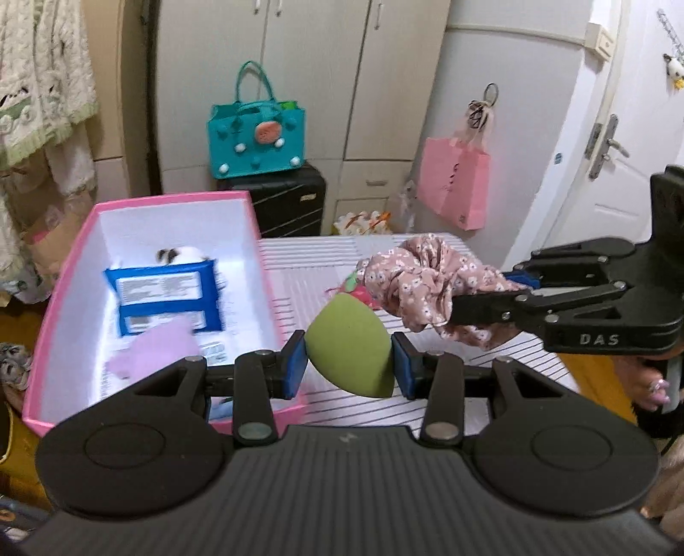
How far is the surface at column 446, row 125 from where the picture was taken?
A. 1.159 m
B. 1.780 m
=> A
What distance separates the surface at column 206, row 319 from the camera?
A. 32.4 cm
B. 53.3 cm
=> A
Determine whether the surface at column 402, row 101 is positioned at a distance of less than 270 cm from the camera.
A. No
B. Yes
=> B
